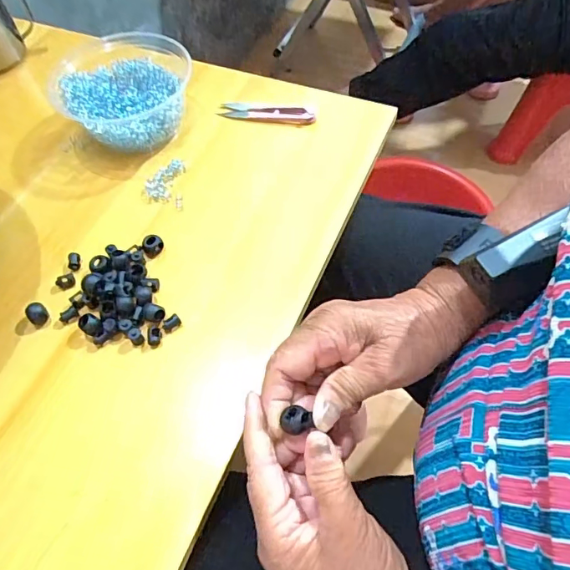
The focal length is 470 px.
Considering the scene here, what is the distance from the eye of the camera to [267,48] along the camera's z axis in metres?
1.309

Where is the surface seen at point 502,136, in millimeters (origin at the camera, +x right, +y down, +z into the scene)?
(495, -337, 1071)

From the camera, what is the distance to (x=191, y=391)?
35.6cm

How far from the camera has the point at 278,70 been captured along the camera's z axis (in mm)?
1341

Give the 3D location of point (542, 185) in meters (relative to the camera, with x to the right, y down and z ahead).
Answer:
(0.160, -0.062, 0.292)

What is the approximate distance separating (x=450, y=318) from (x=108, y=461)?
25.1 cm

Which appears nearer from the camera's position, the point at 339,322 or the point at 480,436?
the point at 480,436

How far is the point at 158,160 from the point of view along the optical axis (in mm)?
456

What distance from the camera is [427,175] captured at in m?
0.992

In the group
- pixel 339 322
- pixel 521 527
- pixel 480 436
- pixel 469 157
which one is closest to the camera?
pixel 521 527

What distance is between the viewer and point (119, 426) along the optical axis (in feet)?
1.119

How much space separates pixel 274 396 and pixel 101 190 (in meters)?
0.278

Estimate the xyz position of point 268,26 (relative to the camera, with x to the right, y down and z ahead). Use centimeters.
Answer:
(-4.5, -72.1, 131.2)

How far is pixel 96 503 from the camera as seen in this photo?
0.315 m

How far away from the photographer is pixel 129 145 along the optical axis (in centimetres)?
45.3

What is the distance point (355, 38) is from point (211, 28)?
452 mm

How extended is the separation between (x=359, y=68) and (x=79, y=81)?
112.6cm

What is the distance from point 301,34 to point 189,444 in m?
1.254

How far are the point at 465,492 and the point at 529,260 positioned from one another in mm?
124

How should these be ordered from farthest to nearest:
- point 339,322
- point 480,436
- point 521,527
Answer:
point 339,322
point 480,436
point 521,527

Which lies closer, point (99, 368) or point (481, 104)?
point (99, 368)

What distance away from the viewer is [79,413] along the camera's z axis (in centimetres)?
34.5

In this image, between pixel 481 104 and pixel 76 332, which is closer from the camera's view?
pixel 76 332
